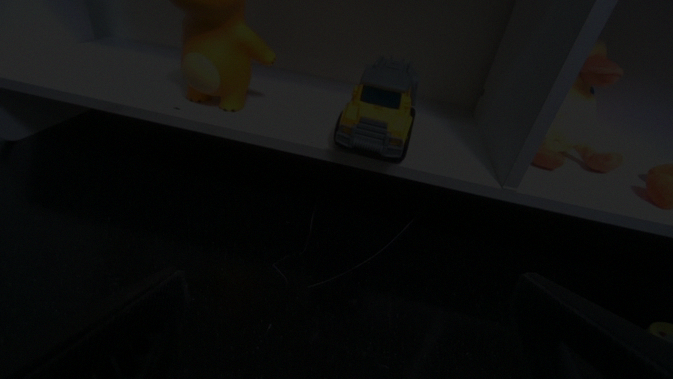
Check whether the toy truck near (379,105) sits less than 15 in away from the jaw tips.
Yes.
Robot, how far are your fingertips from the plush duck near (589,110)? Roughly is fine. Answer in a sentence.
That's about 14 in.
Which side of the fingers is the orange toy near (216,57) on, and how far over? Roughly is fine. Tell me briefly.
5 in left, roughly.
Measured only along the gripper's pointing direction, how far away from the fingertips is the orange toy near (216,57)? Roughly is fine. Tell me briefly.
Approximately 10 in.
